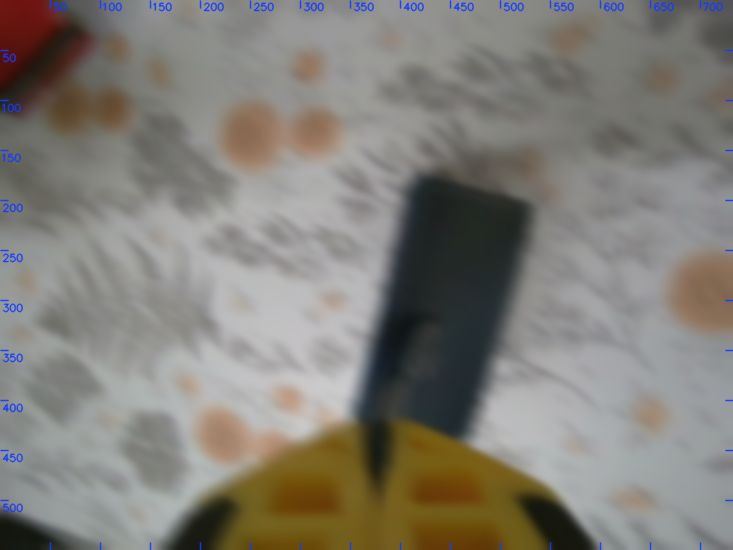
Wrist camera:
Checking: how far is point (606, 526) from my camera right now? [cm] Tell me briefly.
Approximately 23.5 centimetres.
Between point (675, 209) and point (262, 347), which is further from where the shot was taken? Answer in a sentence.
Point (262, 347) is further away.
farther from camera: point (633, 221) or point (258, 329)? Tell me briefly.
Point (258, 329).
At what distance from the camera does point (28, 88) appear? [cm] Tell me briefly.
Close to 30.1 centimetres.
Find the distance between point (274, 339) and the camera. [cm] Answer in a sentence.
That's 27.8 centimetres.
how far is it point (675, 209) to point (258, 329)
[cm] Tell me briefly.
roughly 23.7 centimetres
